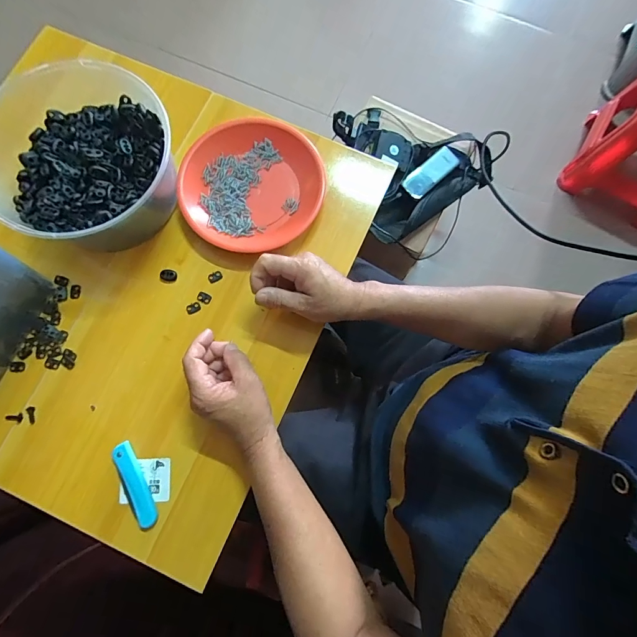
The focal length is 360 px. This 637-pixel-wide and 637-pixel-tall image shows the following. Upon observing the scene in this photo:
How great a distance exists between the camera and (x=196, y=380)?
386mm

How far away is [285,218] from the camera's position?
507 millimetres

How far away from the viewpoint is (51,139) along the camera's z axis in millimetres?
468

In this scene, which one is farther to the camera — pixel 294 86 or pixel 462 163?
pixel 294 86

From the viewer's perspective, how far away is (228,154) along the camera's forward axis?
0.53 meters

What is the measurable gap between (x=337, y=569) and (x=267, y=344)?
25.6 cm

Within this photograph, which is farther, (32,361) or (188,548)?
(32,361)

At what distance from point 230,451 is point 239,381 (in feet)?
0.35

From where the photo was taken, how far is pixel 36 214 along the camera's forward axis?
0.42 m

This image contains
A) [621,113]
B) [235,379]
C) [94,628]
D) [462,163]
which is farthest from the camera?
[621,113]

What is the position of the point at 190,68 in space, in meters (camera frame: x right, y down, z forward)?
(-0.422, -0.827, 1.203)

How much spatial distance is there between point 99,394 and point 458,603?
17.20 inches

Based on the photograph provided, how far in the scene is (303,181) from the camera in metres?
0.51

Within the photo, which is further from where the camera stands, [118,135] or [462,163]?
[462,163]

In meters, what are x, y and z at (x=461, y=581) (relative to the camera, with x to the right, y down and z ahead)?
(0.091, 0.168, 0.233)

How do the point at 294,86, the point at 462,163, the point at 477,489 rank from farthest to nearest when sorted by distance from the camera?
the point at 294,86 → the point at 462,163 → the point at 477,489

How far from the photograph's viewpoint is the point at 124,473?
0.43 m

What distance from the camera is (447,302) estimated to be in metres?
0.42

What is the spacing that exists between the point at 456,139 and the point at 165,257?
696 mm

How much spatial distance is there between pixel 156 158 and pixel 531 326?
0.47 m

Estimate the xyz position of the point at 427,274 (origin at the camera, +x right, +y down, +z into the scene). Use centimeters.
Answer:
(33.0, -13.3, 110.8)

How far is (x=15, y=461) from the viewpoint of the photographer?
0.44 metres

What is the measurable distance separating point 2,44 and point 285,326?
5.402 feet
